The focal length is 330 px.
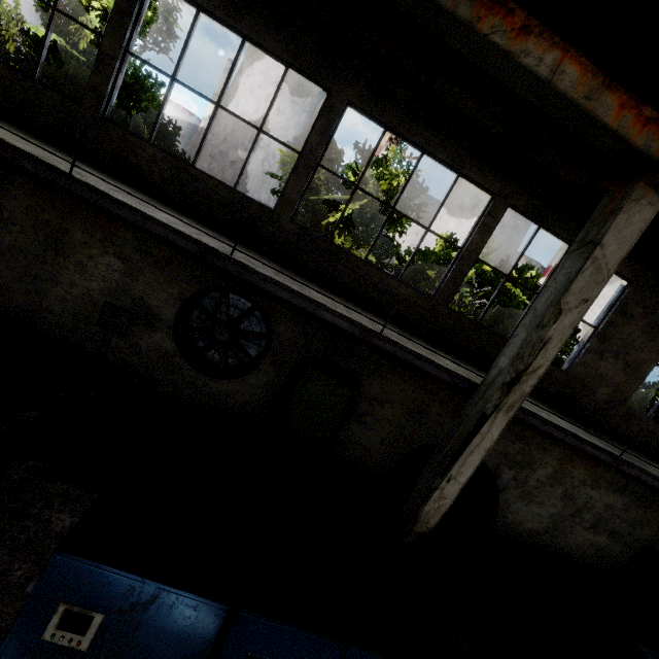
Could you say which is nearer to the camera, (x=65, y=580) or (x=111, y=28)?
(x=65, y=580)

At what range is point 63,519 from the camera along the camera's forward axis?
4.43 meters

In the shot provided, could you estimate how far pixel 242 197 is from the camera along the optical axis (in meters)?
6.91

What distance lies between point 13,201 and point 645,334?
47.9ft

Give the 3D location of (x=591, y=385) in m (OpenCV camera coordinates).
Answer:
(6.75, 1.44, 8.48)

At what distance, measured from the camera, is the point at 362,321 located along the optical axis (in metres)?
5.43

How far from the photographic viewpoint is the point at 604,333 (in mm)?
8148

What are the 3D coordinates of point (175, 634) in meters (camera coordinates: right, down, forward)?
(-1.25, 2.49, 2.68)

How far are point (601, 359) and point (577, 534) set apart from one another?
214 inches

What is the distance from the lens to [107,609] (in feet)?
8.52

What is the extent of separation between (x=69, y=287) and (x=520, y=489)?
40.5 feet

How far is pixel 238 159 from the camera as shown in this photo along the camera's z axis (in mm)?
64312

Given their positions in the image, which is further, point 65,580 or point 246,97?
point 246,97

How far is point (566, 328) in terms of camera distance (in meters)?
4.82

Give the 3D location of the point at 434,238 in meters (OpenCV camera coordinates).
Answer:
(24.68, -21.52, 77.81)

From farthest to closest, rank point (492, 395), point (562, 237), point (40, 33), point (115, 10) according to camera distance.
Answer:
point (40, 33), point (562, 237), point (115, 10), point (492, 395)

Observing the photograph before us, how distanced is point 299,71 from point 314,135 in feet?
3.88

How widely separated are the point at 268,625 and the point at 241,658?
0.29 m

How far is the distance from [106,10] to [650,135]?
15210 millimetres

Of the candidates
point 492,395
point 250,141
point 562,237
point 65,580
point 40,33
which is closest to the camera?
point 65,580

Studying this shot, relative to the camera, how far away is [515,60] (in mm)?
3953

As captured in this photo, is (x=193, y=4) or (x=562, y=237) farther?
(x=562, y=237)

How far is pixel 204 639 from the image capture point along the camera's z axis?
2.73 metres
